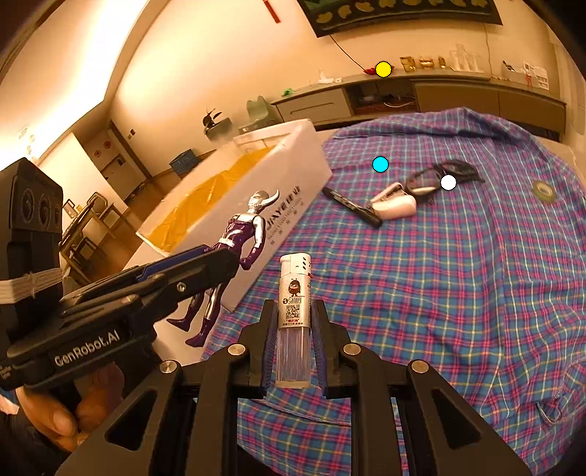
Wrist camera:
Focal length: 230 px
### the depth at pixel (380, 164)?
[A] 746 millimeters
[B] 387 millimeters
[B] 387 millimeters

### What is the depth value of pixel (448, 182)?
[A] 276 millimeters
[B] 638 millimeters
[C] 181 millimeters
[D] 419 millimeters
[A] 276 millimeters

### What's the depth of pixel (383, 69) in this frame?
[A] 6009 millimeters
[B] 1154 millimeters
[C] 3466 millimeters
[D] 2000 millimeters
[B] 1154 millimeters

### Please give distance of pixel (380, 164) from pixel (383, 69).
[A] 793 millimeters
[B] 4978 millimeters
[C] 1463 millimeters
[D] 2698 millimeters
[C] 1463 millimeters

